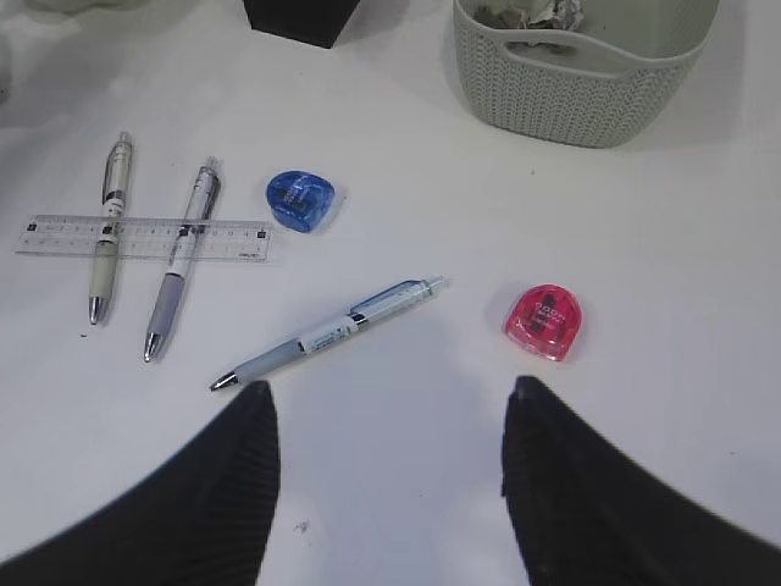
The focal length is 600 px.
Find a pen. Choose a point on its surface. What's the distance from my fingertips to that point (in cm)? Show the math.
Where the fingertips would meet: pixel (386, 396), depth ≈ 12.1 cm
Pen: pixel (408, 293), depth ≈ 35.7 cm
Ahead = object depth - fingertip depth = 35.7 - 12.1 = 23.6 cm
Right of the fingertips ≈ 1.1 cm
Down from the fingertips ≈ -1.2 cm
Distance = sqrt(ahead^2 + right^2 + down^2) = sqrt(23.6^2 + 1.1^2 + (-1.2)^2) = 23.7 cm
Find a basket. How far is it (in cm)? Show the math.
Position in the image: (590, 94)
Opposite edges: (460, 73), (686, 73)
Span in the image = 686 - 460 = 226 px
Real span ≈ 13.3 cm
Distance = focal length * real span / span in the image = 600 * 13.3 / 226 = 35.3 cm
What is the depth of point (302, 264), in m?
0.380
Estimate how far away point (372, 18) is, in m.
0.486
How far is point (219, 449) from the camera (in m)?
0.089
